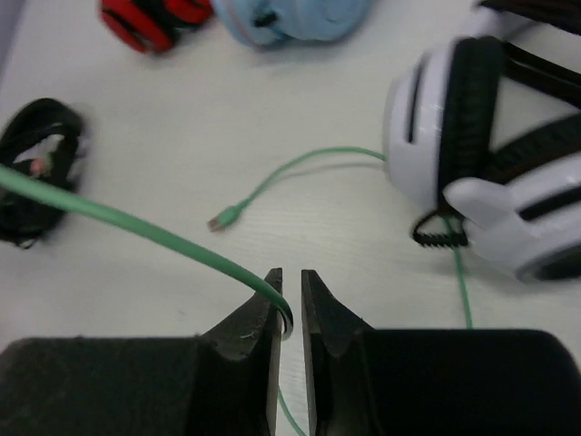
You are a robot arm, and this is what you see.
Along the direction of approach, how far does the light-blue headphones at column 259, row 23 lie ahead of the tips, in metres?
0.227m.

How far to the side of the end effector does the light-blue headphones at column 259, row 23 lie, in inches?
Left: 1.0in.

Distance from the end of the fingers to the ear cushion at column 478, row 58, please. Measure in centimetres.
13.3cm.

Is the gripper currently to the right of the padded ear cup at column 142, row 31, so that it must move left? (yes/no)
Yes.

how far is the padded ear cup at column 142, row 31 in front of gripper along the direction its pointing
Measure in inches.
13.0in.

